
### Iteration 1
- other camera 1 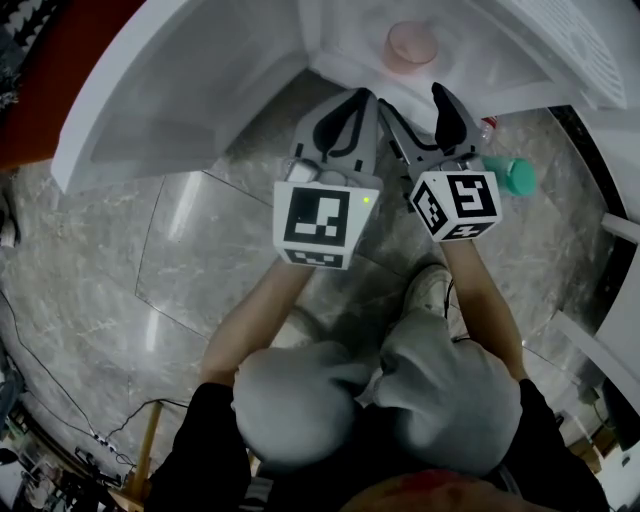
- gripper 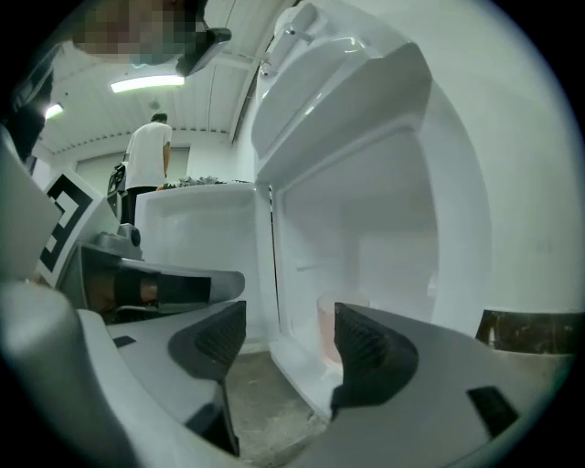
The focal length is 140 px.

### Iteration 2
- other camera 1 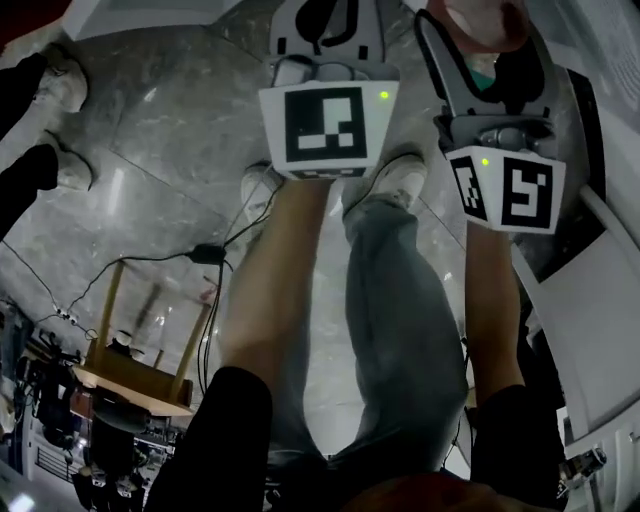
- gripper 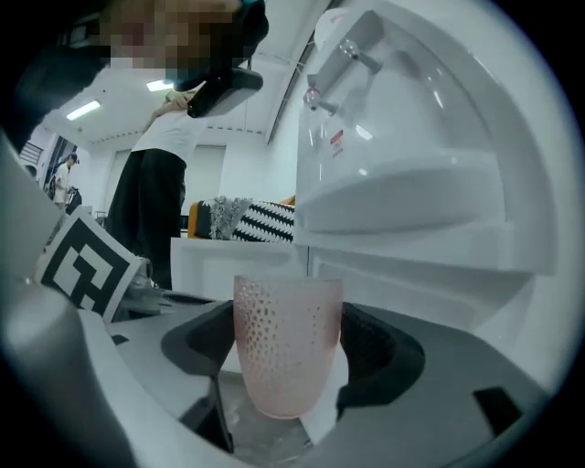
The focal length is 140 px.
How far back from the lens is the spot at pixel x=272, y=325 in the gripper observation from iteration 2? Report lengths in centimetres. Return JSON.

{"estimate_cm": 6.1}

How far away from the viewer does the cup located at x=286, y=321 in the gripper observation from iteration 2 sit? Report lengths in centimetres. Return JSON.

{"estimate_cm": 6.1}

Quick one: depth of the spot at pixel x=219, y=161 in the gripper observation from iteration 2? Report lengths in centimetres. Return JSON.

{"estimate_cm": 290.2}

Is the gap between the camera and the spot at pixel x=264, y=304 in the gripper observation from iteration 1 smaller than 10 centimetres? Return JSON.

{"estimate": false}

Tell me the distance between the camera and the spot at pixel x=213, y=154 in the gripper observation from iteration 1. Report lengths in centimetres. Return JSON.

{"estimate_cm": 262.7}

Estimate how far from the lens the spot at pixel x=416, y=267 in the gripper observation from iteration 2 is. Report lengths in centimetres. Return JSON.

{"estimate_cm": 9.2}

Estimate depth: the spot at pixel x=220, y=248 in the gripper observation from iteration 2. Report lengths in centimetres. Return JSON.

{"estimate_cm": 25.1}

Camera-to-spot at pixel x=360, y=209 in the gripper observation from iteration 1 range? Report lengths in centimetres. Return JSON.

{"estimate_cm": 27.9}

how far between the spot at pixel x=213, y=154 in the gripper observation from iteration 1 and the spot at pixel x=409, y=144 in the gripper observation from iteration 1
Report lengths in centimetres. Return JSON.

{"estimate_cm": 356.6}

